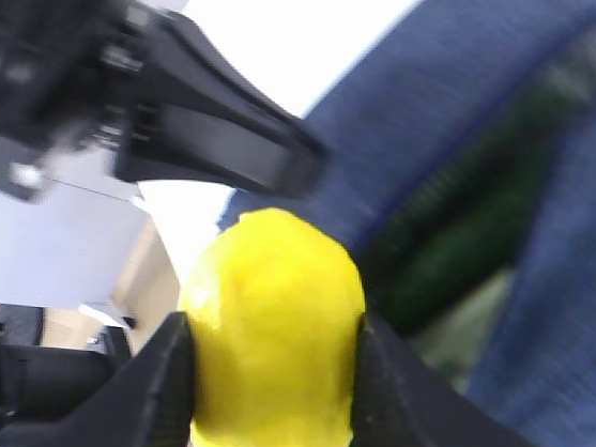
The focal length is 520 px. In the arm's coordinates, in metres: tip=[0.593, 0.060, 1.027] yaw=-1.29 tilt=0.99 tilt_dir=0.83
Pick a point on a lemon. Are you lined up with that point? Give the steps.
Lemon: at (273, 304)
Spot straight below the gripper: (272, 347)
Error right in the image ~ 0.011 m
Error up in the image ~ 0.006 m
Image right, in the arm's axes = (cos(yaw), sin(yaw)) = (cos(-1.29), sin(-1.29)) = (0.277, -0.961)
Image up, in the arm's axes = (-sin(yaw), cos(yaw)) = (0.961, 0.277)
Move = error right * image right + error up * image up = 0.011 * (0.277, -0.961) + 0.006 * (0.961, 0.277) = (0.009, -0.009) m
Target = tip + move = (0.593, 0.060) + (0.009, -0.009) = (0.602, 0.051) m
Length of the move = sqrt(0.009**2 + (-0.009)**2) = 0.013 m
Lined up (within 0.02 m)? 0.013 < 0.02, so yes
